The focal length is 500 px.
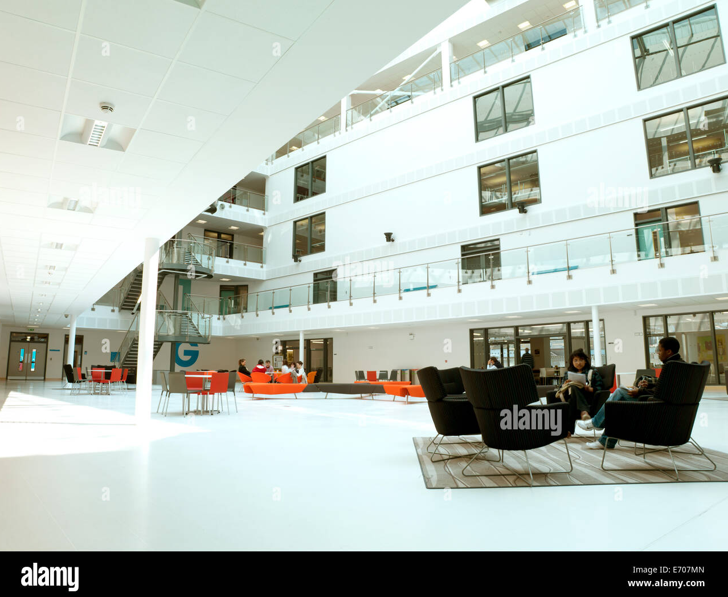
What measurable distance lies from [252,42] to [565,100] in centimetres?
1412

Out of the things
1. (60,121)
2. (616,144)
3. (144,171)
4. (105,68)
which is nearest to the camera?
(105,68)

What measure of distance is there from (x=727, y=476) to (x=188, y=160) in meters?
5.69

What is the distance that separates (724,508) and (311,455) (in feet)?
11.5

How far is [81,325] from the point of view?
2083cm

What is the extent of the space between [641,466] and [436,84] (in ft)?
55.0

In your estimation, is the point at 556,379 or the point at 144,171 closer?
the point at 144,171

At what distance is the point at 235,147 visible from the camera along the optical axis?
501cm

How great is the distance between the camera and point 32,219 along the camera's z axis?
7237mm

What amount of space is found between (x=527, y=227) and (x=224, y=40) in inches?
521

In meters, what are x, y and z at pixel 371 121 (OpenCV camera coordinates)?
(0.29, -7.18, 20.21)

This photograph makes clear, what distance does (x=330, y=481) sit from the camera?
3.99 metres

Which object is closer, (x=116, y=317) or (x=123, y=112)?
(x=123, y=112)

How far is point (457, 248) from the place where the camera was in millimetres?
16712

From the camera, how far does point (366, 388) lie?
1418cm

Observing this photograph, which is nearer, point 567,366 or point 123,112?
point 123,112

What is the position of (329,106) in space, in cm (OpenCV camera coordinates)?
(-30, -165, 426)

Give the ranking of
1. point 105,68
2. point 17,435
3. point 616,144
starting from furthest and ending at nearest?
1. point 616,144
2. point 17,435
3. point 105,68

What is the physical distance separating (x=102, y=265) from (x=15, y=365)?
59.0ft

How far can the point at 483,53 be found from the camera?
1700 cm

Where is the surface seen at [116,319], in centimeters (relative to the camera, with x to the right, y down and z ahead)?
(-1073, 92, 2151)

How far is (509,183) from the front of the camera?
52.2 ft

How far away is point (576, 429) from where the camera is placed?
7.17 metres
